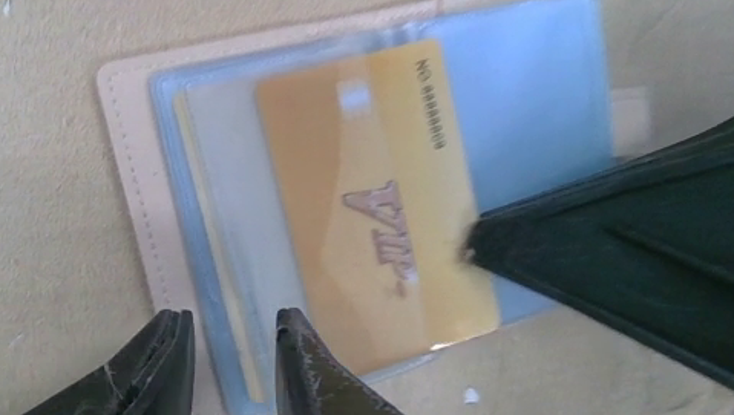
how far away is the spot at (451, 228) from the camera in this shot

I'd estimate 194 millimeters.

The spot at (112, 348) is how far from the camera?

Somewhere near 164 millimeters.

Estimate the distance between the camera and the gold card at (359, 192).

Roughly 179 millimeters from the viewpoint.

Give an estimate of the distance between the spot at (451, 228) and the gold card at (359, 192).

~32 millimeters

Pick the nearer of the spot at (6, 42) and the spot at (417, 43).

Looks like the spot at (6, 42).

